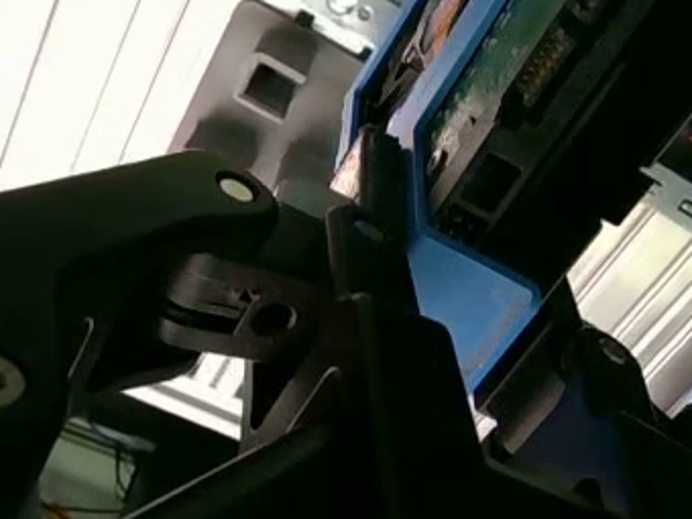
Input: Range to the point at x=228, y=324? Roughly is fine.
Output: 11 cm.
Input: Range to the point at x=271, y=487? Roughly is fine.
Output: 8 cm.
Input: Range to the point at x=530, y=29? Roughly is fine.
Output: 13 cm.
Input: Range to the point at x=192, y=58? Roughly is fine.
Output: 46 cm.
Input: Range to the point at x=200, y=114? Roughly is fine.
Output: 47 cm.
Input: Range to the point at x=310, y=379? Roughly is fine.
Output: 10 cm.
